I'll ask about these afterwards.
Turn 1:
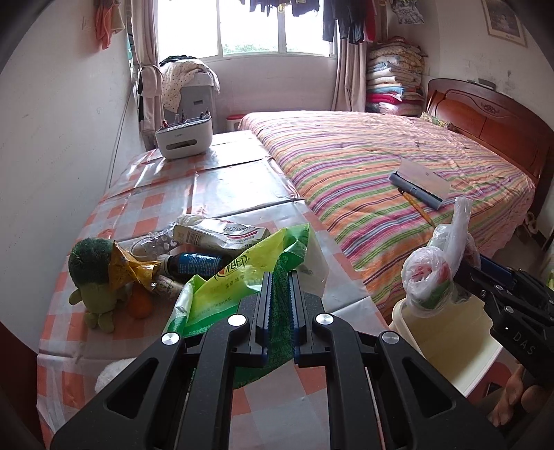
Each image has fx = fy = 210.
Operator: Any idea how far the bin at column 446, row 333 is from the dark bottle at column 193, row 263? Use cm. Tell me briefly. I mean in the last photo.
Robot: Roughly 38.0 cm in a straight line.
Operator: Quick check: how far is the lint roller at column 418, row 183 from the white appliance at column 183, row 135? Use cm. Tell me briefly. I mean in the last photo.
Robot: Estimated: 71.0 cm.
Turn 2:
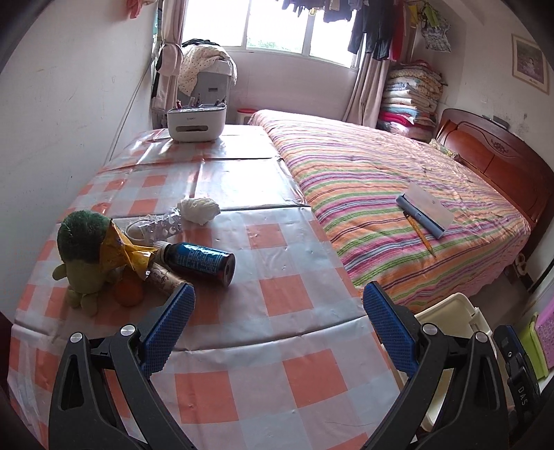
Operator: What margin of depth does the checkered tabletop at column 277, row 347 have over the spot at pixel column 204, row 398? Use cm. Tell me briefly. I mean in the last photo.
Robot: Something like 5.7 cm.
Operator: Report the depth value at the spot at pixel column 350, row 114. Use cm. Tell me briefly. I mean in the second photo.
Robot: The depth is 244.5 cm.
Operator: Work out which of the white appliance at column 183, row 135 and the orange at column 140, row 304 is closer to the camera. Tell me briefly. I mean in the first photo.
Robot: The orange is closer.
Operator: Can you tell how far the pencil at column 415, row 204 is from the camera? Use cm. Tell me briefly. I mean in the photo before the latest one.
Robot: Approximately 38.7 cm.
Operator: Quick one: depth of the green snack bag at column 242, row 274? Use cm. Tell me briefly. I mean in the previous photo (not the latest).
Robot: Looks like 12.4 cm.
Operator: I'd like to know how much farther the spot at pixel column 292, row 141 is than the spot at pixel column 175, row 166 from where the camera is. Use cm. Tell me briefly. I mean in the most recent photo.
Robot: The spot at pixel column 292, row 141 is 27.6 cm farther back.
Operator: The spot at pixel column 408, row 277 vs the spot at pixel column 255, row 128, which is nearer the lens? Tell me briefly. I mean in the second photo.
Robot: Should be the spot at pixel column 408, row 277.
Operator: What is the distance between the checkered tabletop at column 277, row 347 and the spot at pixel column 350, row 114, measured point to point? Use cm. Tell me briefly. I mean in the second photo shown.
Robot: It comes to 294.5 cm.
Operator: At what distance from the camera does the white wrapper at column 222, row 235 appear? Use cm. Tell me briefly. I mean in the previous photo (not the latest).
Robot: About 26.6 cm.
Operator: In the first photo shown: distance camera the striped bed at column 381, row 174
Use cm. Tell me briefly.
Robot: Its depth is about 50.2 cm.
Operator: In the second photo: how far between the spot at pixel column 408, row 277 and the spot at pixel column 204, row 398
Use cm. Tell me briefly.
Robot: Around 34.7 cm.
